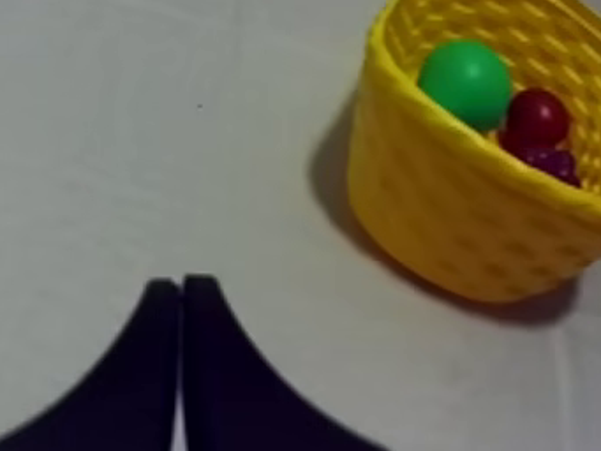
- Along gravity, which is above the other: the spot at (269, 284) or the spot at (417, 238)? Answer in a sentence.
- The spot at (417, 238) is higher.
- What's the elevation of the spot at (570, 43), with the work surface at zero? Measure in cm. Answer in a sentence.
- It's 7.3 cm up.
